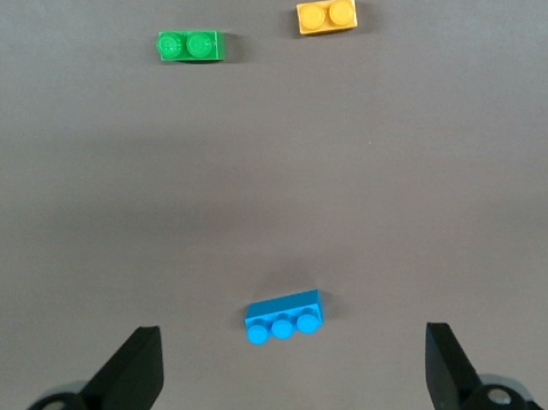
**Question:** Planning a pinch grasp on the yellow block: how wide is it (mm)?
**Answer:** Around 33 millimetres, I'd say.

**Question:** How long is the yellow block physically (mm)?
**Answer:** Estimated 61 millimetres.

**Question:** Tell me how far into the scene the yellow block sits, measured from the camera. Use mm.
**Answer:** About 472 millimetres from the camera.

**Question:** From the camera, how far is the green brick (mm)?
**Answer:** The camera is 468 millimetres from the green brick.

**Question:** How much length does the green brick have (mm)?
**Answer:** close to 70 millimetres

